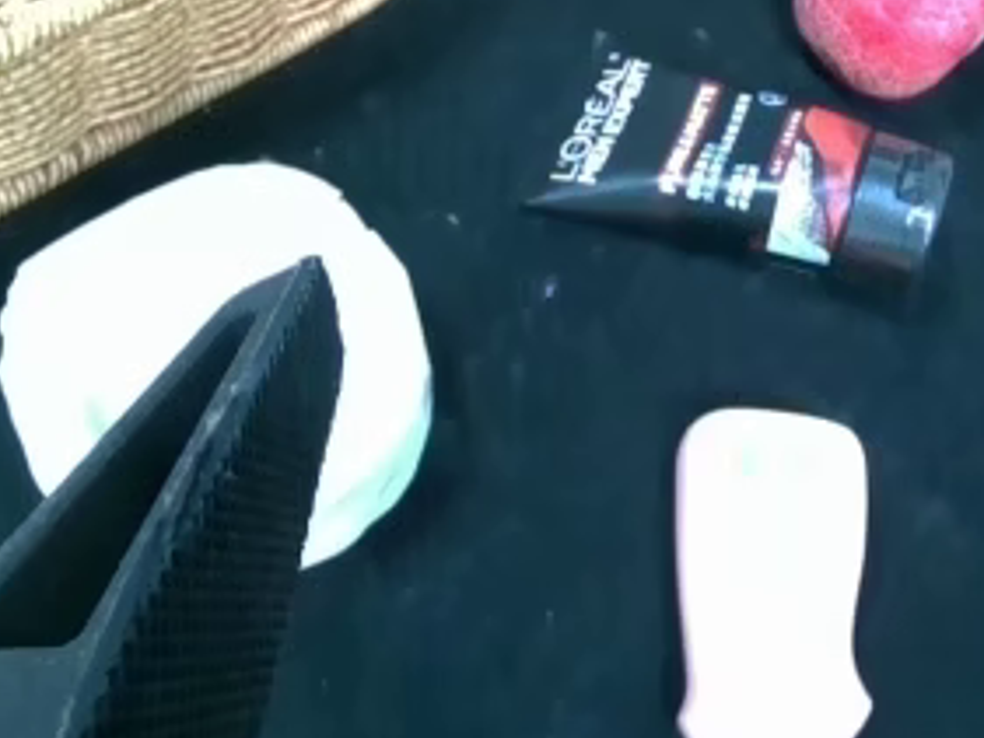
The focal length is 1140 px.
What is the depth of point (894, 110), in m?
0.416
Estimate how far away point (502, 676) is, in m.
0.297
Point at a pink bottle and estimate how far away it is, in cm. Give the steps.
Location: (772, 606)
Endpoints: (682, 637), (854, 634)
Size in the image = √((854 - 682)² + (637 - 634)²) = 172 px
Physical size ≈ 4.7 cm
Distance from the camera = focal length · physical size / size in the image = 1140 · 4.7 / 172 = 31.2 cm
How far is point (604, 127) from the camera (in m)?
0.366
